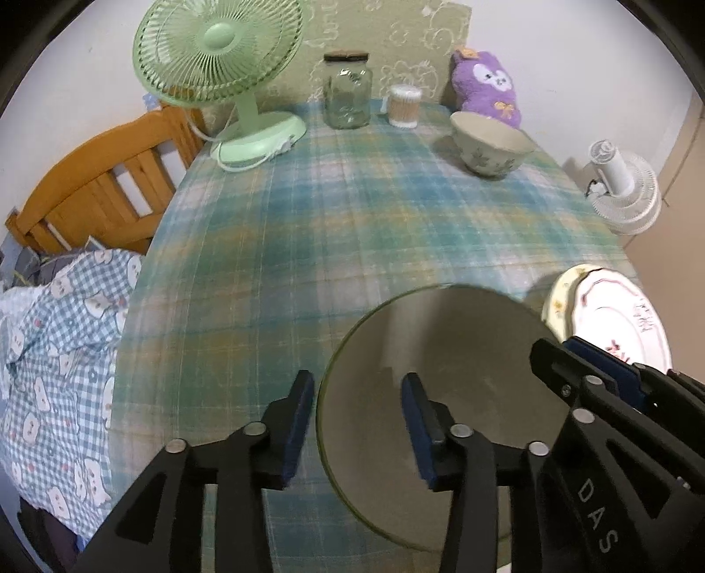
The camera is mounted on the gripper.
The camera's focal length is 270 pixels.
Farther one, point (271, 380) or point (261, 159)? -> point (261, 159)
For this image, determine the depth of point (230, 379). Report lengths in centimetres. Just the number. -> 19.3
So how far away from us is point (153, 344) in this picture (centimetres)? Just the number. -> 20.4
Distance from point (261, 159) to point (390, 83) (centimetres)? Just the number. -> 33.3
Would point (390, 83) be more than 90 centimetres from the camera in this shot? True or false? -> false
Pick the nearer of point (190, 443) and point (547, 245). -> point (190, 443)
